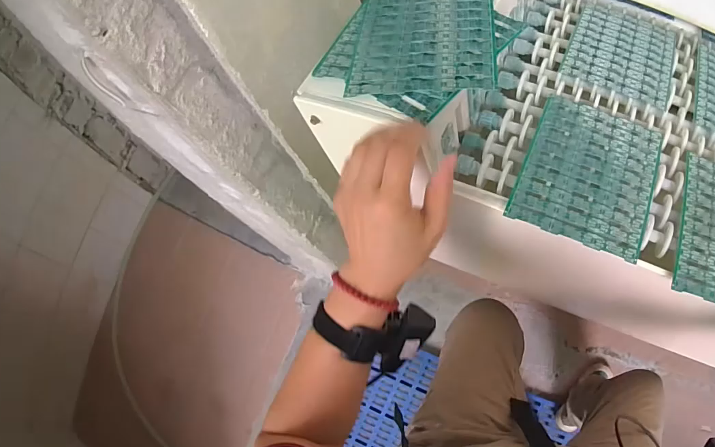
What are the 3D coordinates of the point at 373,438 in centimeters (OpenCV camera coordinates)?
(1.4, 33.7, 60.0)

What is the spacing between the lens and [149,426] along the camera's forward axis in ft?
4.707

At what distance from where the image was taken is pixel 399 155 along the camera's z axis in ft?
0.972

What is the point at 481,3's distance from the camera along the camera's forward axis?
1.313 feet

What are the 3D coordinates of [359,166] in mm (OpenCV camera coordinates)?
(1, -43, 316)

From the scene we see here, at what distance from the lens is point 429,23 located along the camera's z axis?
1.331 feet

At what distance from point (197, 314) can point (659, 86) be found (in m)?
1.714

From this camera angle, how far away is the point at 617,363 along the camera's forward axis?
104.7cm

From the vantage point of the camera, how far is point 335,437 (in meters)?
0.374

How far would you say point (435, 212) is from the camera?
12.35 inches

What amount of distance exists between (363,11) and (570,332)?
1113 mm

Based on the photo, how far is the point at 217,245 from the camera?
5.490ft

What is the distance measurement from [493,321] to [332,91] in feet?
1.590

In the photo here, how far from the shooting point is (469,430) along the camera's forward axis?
47.4cm

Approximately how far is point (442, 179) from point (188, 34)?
452 millimetres

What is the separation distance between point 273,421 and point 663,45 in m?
0.669

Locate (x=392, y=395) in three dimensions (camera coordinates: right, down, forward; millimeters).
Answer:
(48, 267, 616)
